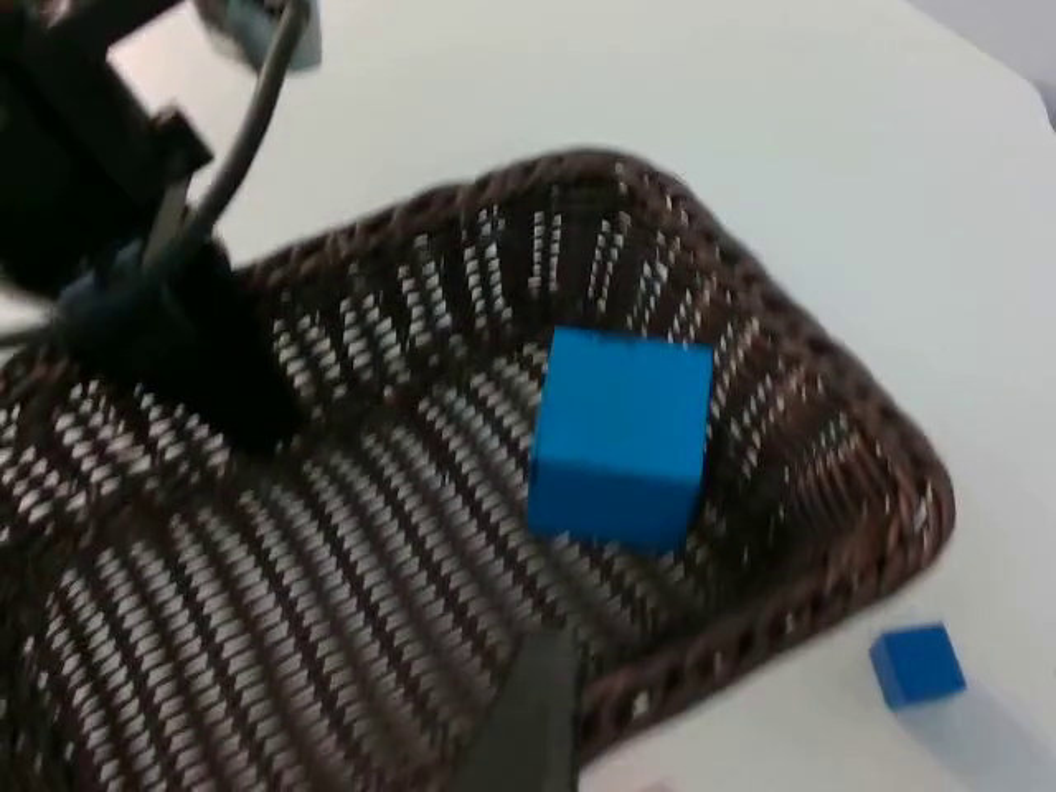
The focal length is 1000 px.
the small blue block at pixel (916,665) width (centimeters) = 3
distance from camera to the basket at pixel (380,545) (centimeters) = 44
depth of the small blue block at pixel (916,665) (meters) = 0.43
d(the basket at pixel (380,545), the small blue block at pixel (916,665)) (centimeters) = 24
